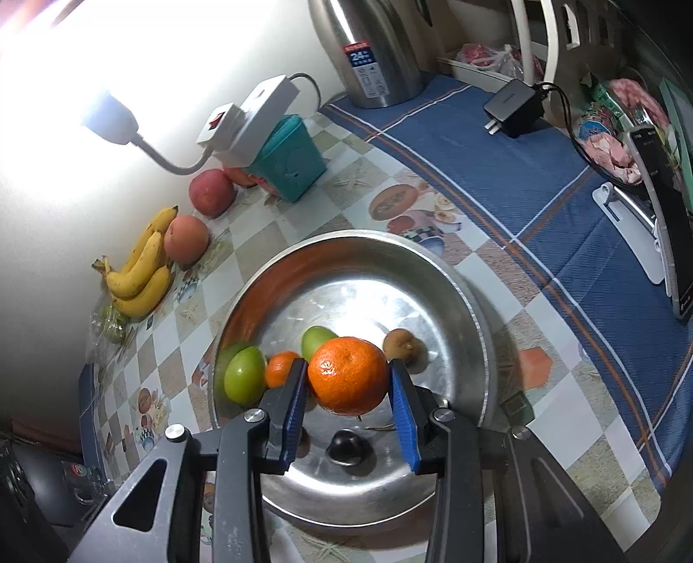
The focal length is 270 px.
Prompt: So how far away from us is the point at (376, 448) in this picture? Round it.
Response: 17 cm

Prompt: Need the closer of the point at (256, 446) and the point at (297, 335) to the camera.
Response: the point at (256, 446)

Prompt: Need to know the nearer one: the point at (280, 111) or the point at (459, 323).
Response: the point at (459, 323)

Prompt: Looking at this photo, would you say the point at (207, 184) is nearer to the camera than the point at (518, 342)?
Response: nope

Prompt: What distance is there between the point at (280, 111) and the point at (459, 323)? Round it.
Response: 27 cm

